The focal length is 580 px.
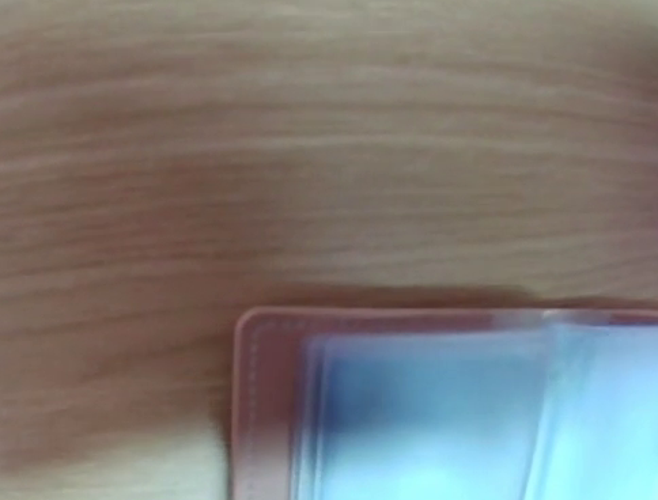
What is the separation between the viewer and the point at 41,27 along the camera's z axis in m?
0.098

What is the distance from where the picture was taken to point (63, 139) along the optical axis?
103 mm

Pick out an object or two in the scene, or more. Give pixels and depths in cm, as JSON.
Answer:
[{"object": "tan-pink wallet", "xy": [257, 481], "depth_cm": 12.1}]

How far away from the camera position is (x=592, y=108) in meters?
0.137

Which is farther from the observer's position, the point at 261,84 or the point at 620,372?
the point at 620,372

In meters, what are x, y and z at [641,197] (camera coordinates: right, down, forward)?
(0.089, -0.016, 0.146)

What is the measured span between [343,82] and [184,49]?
0.034 metres

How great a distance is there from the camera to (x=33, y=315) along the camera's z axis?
0.104 metres

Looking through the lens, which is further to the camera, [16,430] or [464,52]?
[464,52]

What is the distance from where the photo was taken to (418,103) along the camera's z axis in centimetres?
12.3

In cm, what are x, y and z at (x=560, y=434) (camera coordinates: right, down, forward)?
(6.3, 4.9, 14.1)

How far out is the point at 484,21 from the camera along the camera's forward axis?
0.412 feet

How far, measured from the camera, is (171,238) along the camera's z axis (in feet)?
0.365

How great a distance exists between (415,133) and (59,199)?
3.00 inches

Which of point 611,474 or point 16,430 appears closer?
point 16,430

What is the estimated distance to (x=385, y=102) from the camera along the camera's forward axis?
12.1cm

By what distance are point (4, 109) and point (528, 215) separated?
0.121 metres

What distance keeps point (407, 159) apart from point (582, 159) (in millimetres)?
51
